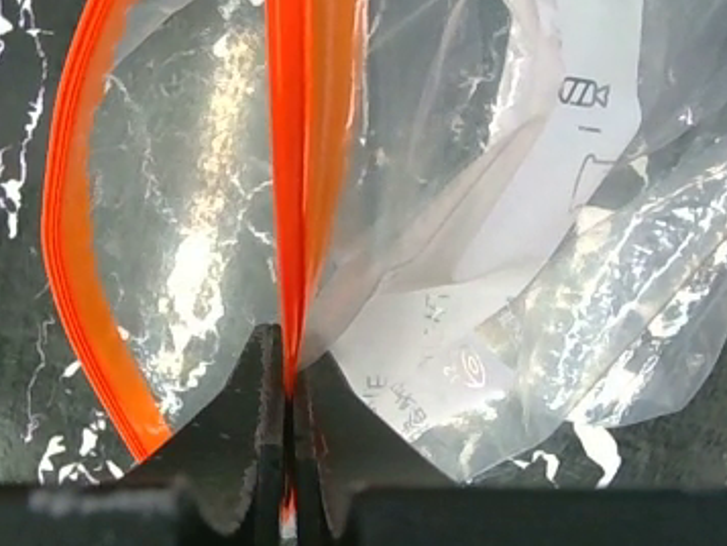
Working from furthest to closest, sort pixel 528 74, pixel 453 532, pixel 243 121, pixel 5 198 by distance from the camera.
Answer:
pixel 5 198 > pixel 243 121 > pixel 528 74 > pixel 453 532

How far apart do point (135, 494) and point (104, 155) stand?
1.019ft

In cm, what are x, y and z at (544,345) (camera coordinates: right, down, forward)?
(6.8, 2.7, 31.1)

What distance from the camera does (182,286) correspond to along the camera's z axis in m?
0.34

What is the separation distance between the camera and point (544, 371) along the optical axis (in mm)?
313

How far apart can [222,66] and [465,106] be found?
9.4cm

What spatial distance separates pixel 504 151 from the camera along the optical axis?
29.5 centimetres

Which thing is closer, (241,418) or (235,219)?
(241,418)

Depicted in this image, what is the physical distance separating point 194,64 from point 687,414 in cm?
23.1

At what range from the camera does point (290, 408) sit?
10.7 centimetres

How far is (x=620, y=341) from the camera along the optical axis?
305 millimetres

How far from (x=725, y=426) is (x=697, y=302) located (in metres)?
0.05

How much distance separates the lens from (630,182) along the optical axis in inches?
11.47

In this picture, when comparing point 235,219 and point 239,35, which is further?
point 235,219

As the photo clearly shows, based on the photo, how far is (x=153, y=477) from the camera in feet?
0.26

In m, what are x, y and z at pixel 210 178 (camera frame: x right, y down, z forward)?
(-0.062, -0.038, 0.319)

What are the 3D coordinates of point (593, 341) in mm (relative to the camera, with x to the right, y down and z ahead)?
(85, 25, 306)

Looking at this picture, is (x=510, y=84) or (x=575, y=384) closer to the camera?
(x=510, y=84)

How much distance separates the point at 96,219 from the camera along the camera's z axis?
1.094ft

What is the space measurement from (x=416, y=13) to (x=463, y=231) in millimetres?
81

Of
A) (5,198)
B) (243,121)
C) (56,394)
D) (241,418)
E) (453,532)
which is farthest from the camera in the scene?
(56,394)

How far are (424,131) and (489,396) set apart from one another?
0.11 metres

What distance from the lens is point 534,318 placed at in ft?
1.02
